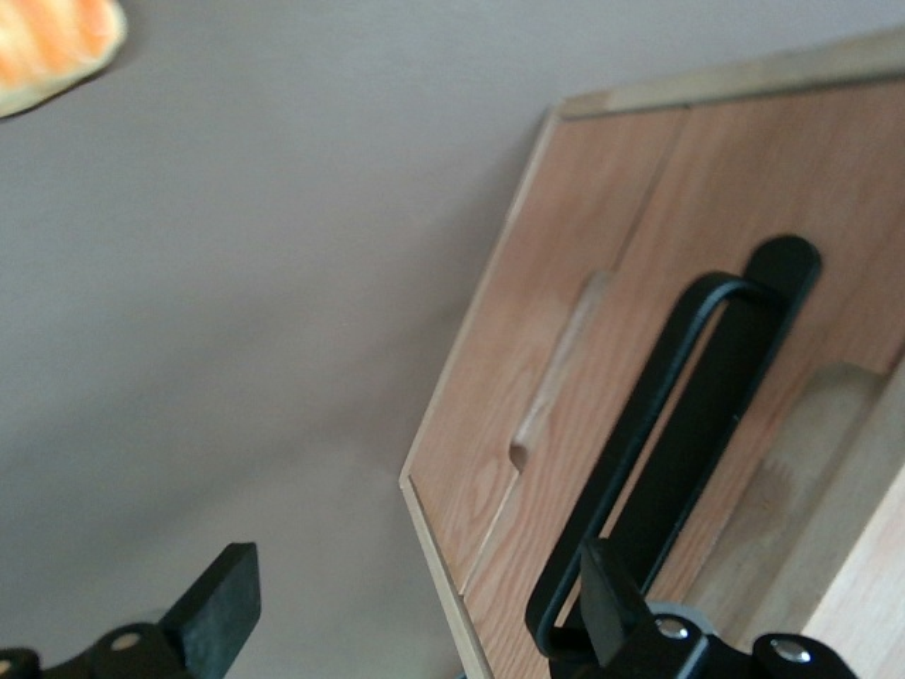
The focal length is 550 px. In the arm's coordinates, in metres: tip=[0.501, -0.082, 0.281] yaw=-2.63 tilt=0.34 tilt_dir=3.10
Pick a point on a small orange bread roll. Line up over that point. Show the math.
Small orange bread roll: at (50, 50)
Where the gripper would land: (332, 302)
Error right in the image ≈ -0.141 m
Error up in the image ≈ 0.159 m
Image right, in the arm's axes = (cos(yaw), sin(yaw)) = (cos(-2.63), sin(-2.63)) = (-0.872, -0.490)
Image up, in the arm's axes = (-sin(yaw), cos(yaw)) = (0.490, -0.872)
Move = error right × image right + error up × image up = -0.141 × (-0.872, -0.490) + 0.159 × (0.490, -0.872) = (0.201, -0.070) m
Target = tip + move = (0.501, -0.082) + (0.201, -0.070) = (0.702, -0.152) m
Distance to move = √(0.201² + (-0.070)²) = 0.213 m
Lined up before the move (within 0.02 m)? 0.213 ≥ 0.02, so no
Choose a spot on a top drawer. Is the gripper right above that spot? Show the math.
Top drawer: at (748, 184)
Where the gripper would land: (332, 302)
Error right in the image ≈ 0.152 m
Error up in the image ≈ 0.091 m
Image right, in the arm's axes = (cos(yaw), sin(yaw)) = (cos(-2.63), sin(-2.63)) = (-0.872, -0.490)
Image up, in the arm's axes = (-sin(yaw), cos(yaw)) = (0.490, -0.872)
Move = error right × image right + error up × image up = 0.152 × (-0.872, -0.490) + 0.091 × (0.490, -0.872) = (-0.088, -0.154) m
Target = tip + move = (0.501, -0.082) + (-0.088, -0.154) = (0.413, -0.236) m
Distance to move = √((-0.088)² + (-0.154)²) = 0.177 m
Lined up (within 0.02 m)? 0.177 ≥ 0.02, so no
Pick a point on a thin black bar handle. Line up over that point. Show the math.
Thin black bar handle: at (666, 423)
Where the gripper would land: (332, 302)
Error right in the image ≈ 0.101 m
Error up in the image ≈ 0.008 m (measured in the arm's xy plane; from this camera angle, the point appears below the landing spot)
Image right, in the arm's axes = (cos(yaw), sin(yaw)) = (cos(-2.63), sin(-2.63)) = (-0.872, -0.490)
Image up, in the arm's axes = (-sin(yaw), cos(yaw)) = (0.490, -0.872)
Move = error right × image right + error up × image up = 0.101 × (-0.872, -0.490) + 0.008 × (0.490, -0.872) = (-0.084, -0.056) m
Target = tip + move = (0.501, -0.082) + (-0.084, -0.056) = (0.417, -0.138) m
Distance to move = √((-0.084)² + (-0.056)²) = 0.101 m
Lined up before the move (within 0.02 m)? 0.101 ≥ 0.02, so no
